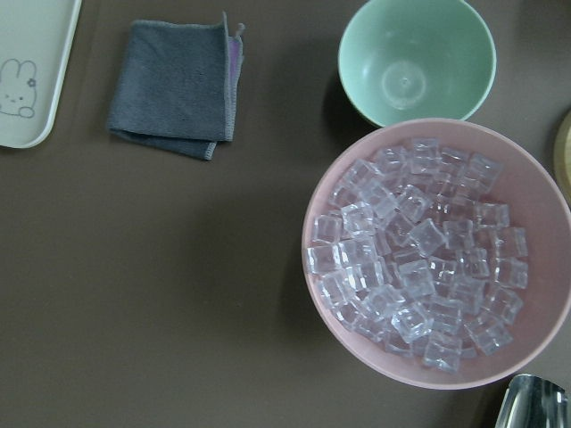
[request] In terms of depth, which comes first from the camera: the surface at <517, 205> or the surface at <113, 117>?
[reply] surface at <517, 205>
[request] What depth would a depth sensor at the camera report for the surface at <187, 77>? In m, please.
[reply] 0.429
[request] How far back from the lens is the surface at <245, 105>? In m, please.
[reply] 0.430
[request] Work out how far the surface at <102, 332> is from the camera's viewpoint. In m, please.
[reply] 0.421
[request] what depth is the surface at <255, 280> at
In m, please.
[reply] 0.413
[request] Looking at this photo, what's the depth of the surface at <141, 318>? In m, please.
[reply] 0.419
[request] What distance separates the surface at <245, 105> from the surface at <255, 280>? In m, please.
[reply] 0.181
